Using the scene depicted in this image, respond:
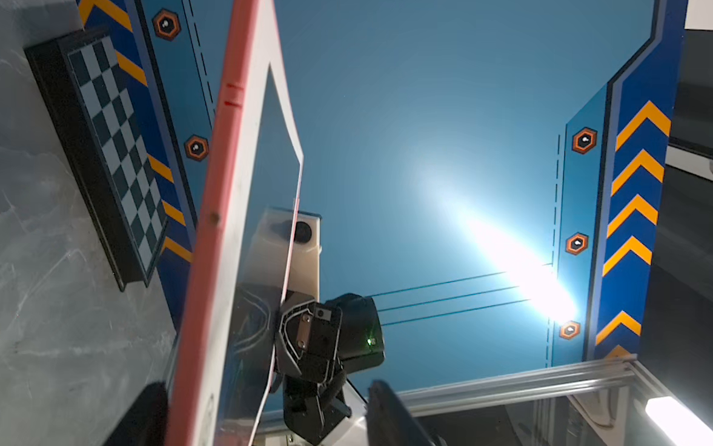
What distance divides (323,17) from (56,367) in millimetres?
566

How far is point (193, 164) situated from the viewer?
0.67m

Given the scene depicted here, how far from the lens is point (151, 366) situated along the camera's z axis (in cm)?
60.7

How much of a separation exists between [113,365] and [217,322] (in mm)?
519

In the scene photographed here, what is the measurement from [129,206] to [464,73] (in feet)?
1.86

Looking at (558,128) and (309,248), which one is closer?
(309,248)

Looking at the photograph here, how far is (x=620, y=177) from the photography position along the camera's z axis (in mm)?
859

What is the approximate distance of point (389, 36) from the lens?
658 mm

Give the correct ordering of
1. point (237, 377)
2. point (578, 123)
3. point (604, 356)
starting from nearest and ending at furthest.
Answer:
1. point (237, 377)
2. point (578, 123)
3. point (604, 356)

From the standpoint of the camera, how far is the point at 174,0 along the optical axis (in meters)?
0.56

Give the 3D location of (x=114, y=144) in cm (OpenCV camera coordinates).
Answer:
(-31.5, -9.4, 47.2)

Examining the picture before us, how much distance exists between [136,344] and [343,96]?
487 mm

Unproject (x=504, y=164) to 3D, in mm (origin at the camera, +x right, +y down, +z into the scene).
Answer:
(254, -103, 798)

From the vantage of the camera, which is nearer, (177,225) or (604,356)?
(177,225)

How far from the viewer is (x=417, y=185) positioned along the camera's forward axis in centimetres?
78.1

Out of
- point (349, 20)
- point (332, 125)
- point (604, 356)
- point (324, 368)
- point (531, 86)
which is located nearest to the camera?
point (324, 368)

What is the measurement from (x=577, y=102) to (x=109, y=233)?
77.8 centimetres

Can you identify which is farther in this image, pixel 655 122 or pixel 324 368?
pixel 655 122

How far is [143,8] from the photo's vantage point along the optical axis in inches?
21.74

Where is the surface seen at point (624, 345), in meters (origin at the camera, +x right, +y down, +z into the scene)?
(0.548, 0.232, 1.041)

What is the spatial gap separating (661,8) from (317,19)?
0.55 metres

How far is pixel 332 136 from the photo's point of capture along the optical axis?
70.7cm

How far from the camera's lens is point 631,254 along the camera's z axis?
0.94 metres
